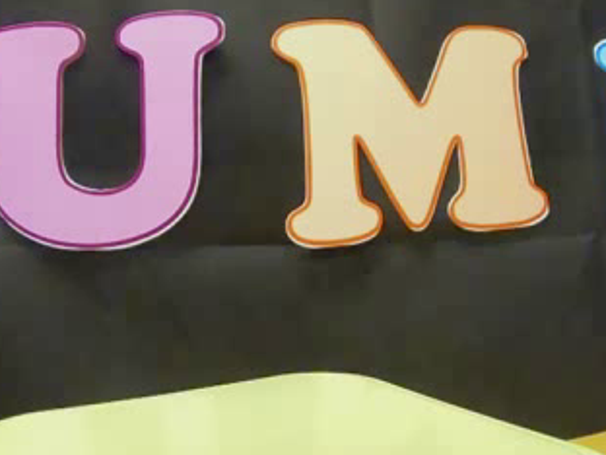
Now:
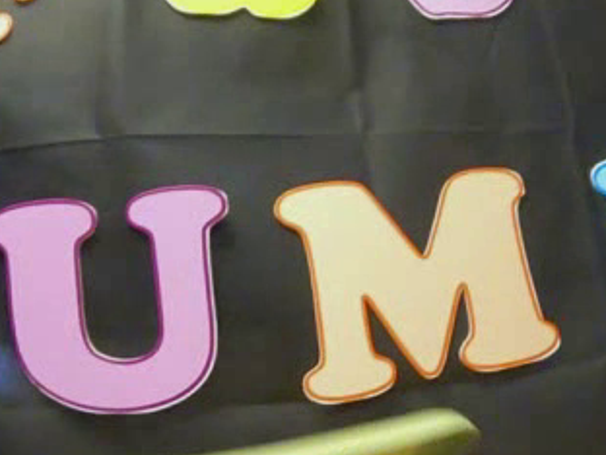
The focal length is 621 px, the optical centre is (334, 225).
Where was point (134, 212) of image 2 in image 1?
[125, 36]
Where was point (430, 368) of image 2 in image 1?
[417, 220]
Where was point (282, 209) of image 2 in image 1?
[280, 41]
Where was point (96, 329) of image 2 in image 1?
[73, 156]
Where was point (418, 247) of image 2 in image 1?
[415, 95]
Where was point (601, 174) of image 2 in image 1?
[604, 51]
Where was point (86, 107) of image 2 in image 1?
out of view
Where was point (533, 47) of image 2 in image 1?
out of view
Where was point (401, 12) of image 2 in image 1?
out of view
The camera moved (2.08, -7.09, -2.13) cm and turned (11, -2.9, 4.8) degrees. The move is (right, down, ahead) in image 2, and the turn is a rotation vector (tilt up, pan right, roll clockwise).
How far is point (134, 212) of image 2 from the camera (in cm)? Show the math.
In image 1: (125, 36)
Lens distortion: too large to triangulate
Estimated depth ≈ 70.5 cm
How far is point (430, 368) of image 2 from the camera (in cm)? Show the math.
In image 1: (417, 220)
Lens distortion: too large to triangulate
Estimated depth ≈ 72.0 cm
